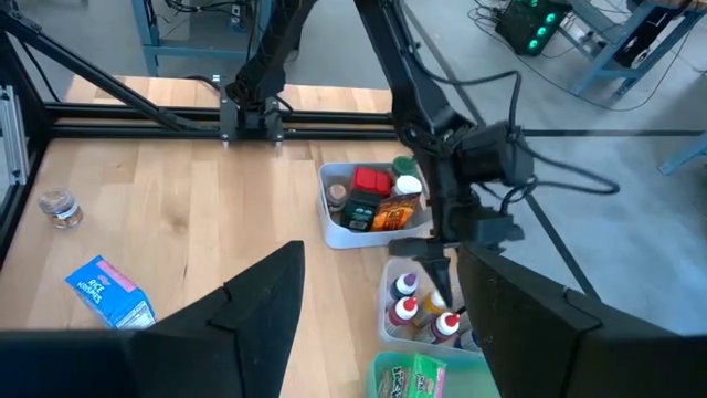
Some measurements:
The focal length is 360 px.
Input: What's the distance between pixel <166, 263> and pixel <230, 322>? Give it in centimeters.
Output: I'd say 56.3 centimeters.
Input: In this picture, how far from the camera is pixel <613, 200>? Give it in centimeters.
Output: It's about 226.3 centimeters away.
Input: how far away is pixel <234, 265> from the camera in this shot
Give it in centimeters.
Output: 57.4 centimeters, roughly.
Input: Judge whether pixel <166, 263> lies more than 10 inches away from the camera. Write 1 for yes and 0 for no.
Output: 1
